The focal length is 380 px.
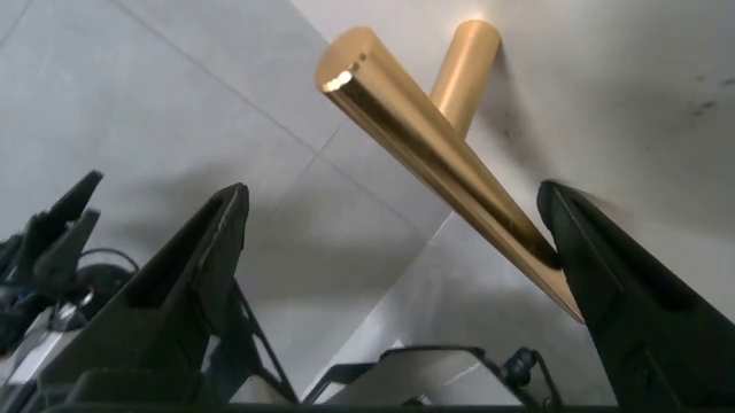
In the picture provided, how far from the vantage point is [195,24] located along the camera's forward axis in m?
0.47

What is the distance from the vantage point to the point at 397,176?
71.5cm

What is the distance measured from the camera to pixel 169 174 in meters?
0.56

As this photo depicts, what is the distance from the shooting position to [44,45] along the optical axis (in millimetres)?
425

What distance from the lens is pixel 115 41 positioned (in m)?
0.45

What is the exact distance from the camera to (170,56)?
0.47 metres

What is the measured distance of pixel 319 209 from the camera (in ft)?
2.27

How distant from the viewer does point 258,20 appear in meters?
0.49

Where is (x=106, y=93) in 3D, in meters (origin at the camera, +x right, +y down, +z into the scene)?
(-0.329, -0.143, 0.472)

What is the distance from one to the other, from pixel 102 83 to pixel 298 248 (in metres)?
0.40

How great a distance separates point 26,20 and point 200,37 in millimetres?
172

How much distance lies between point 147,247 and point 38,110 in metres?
0.24

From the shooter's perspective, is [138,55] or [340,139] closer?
[138,55]

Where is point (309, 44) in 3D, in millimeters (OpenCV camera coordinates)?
(-81, -227, 525)

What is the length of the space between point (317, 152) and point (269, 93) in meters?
0.12

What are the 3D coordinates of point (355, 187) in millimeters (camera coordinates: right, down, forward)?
(-23, -35, 693)

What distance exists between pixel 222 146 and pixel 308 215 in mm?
198

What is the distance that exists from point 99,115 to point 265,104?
210mm

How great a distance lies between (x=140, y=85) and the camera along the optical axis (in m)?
0.48
